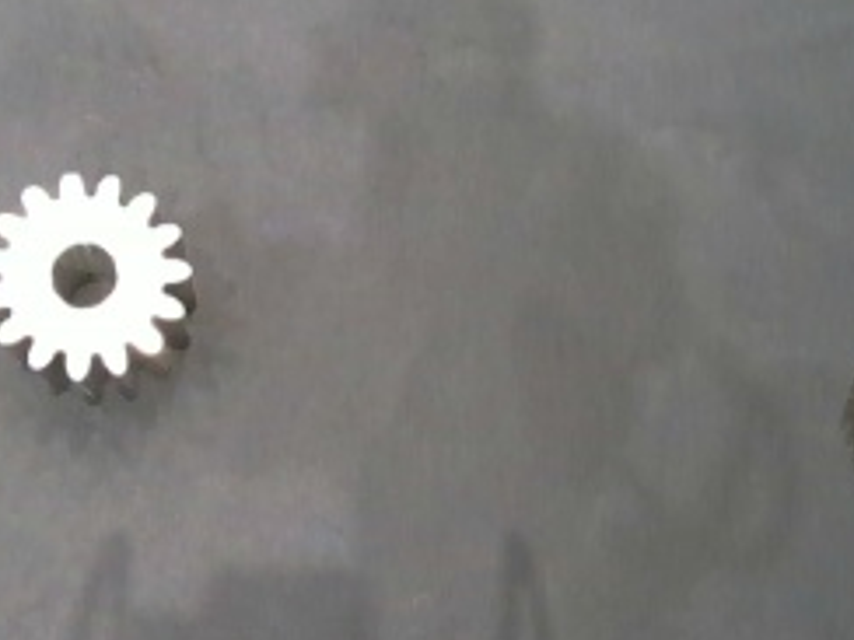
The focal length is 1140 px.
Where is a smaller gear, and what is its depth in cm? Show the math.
Location: (89, 299)
Endpoints: (85, 190), (85, 393)
Size in the image = 393 - 190 = 203 px
Actual size ≈ 4.9 cm
Depth = focal length × actual size / size in the image = 1140 × 4.9 / 203 = 27.5 cm
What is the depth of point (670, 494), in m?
0.301
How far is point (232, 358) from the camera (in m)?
0.300
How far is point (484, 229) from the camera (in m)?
0.307
